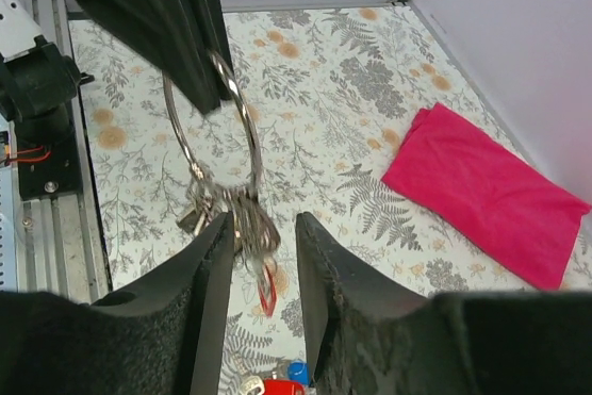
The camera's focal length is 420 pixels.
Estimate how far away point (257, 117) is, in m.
0.654
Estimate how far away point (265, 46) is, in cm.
75.1
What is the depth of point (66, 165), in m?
0.529
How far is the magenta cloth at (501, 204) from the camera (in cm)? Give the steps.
Actual size ≈ 29.7 cm
Opposite edges: (404, 137), (571, 252)
Size in the image = √((571 - 404)² + (252 - 137)²) = 203 px
Distance = focal length × actual size / size in the image = 420 × 29.7 / 203 = 61.4 cm
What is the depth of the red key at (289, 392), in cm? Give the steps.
Actual size ≈ 4.2 cm
Opposite edges: (264, 389), (304, 394)
Size in the image = √((304 - 264)² + (394 - 389)²) = 40 px
Distance = focal length × actual size / size in the image = 420 × 4.2 / 40 = 44.1 cm
